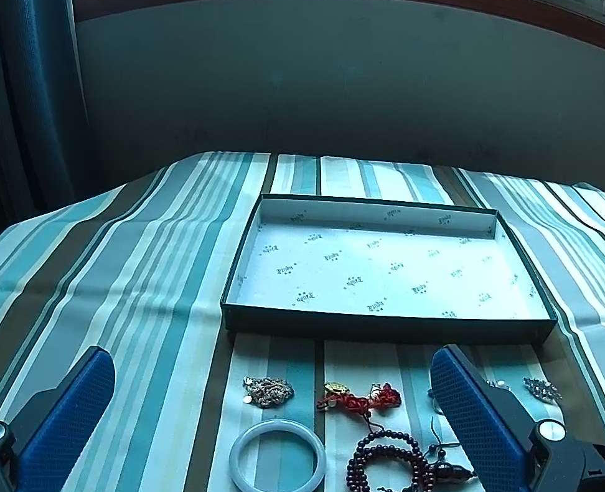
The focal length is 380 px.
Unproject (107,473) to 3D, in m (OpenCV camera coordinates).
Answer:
(-0.141, 0.170, 0.221)

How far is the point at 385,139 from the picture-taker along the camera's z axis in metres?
0.923

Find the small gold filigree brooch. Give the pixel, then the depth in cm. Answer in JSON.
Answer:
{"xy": [267, 390], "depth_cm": 29.2}

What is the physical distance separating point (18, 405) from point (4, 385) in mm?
34

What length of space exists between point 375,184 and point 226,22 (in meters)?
0.537

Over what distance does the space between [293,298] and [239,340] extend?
0.248ft

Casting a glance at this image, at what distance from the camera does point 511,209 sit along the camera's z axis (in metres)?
0.590

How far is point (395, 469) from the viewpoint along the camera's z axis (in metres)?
0.240

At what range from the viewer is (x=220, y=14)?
2.491ft

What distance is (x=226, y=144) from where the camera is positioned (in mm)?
949

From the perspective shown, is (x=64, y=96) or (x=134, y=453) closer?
(x=134, y=453)

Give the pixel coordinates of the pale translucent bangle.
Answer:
[277,469]

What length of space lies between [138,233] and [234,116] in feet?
1.738

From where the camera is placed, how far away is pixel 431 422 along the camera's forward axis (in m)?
0.271

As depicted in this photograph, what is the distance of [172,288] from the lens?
396 millimetres

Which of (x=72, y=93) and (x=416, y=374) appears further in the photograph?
(x=72, y=93)

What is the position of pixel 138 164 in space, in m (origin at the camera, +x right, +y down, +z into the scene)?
(-0.455, -0.230, 0.983)

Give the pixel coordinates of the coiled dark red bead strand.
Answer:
(389,476)

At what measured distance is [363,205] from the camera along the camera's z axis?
1.618 feet

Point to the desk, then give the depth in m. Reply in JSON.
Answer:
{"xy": [149, 289], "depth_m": 0.392}

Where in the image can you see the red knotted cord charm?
(358, 403)

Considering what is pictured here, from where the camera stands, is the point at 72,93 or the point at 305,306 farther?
the point at 72,93
